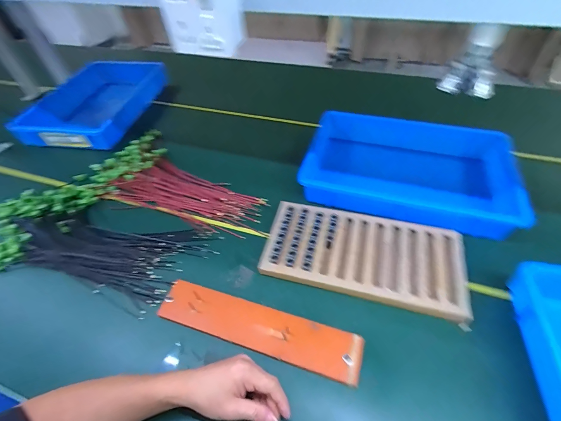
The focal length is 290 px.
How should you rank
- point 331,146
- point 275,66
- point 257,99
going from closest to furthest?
point 331,146
point 275,66
point 257,99

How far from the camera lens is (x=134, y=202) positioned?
2.150 ft

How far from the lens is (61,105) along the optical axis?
84.4cm

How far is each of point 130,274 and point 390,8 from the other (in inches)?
22.67

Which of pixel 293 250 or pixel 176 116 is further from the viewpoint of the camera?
pixel 176 116

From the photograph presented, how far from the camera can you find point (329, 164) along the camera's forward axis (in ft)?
2.197

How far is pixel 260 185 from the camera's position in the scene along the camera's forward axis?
72.7 cm

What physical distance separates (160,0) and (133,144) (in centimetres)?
48.9

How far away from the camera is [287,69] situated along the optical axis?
3.680 feet

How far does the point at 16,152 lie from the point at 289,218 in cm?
76.0

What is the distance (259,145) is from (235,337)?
2.379ft

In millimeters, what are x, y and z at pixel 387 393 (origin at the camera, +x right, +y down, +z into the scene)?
(163, 279, 441)

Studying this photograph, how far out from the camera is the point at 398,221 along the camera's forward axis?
590mm

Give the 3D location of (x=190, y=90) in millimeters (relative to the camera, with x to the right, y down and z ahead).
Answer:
(-332, -442, 1063)

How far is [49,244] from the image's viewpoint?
57.3 centimetres

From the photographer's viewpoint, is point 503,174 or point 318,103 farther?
point 318,103

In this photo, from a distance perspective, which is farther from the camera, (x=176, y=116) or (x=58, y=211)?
(x=176, y=116)

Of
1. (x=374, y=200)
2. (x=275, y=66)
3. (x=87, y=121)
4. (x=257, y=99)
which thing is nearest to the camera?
(x=374, y=200)

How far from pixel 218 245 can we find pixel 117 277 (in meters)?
0.193

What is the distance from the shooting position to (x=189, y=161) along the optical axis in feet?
2.475

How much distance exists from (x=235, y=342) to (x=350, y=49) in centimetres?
243.2

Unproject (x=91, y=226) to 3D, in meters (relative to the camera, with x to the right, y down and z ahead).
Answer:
(-0.397, 0.034, 0.608)

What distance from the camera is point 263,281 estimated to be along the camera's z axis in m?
0.529
